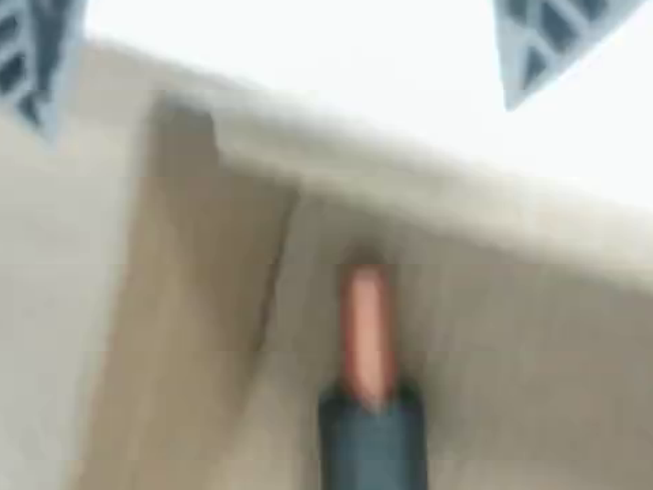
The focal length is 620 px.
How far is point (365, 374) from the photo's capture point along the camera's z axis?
0.18 m

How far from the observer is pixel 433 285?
0.634 feet

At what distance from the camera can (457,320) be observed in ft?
0.63

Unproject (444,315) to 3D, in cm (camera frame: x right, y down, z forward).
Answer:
(3.7, 2.2, 19.2)

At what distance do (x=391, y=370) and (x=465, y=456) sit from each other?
3.5 centimetres

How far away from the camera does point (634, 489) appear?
17.8cm

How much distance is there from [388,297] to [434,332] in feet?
0.06

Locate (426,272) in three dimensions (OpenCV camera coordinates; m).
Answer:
(0.031, 0.009, 0.194)

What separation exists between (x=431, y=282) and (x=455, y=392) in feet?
0.11

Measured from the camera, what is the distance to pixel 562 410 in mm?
184

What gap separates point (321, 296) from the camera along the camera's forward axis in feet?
0.65

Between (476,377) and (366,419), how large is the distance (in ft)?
0.12

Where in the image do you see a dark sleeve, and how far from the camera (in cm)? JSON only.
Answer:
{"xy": [373, 474], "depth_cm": 17.3}

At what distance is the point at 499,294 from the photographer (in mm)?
190

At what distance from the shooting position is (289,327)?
0.653 ft
